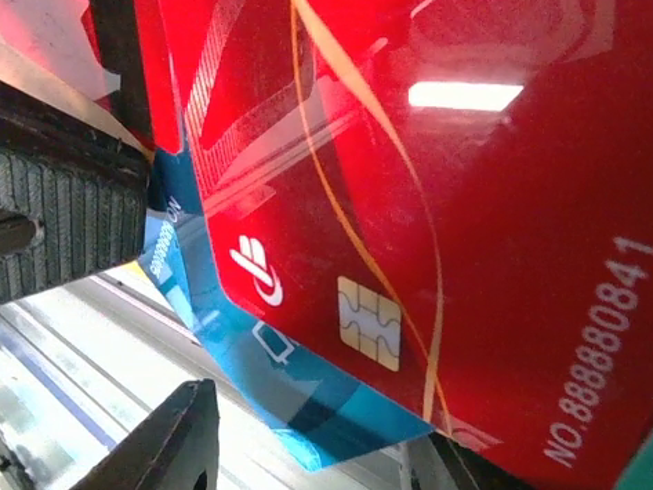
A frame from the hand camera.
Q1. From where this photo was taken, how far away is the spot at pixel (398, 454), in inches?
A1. 3.5 inches

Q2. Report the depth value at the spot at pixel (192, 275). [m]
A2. 0.092 metres

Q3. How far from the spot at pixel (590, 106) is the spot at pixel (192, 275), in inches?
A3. 2.8 inches

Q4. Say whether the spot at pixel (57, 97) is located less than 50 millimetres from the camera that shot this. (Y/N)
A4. N

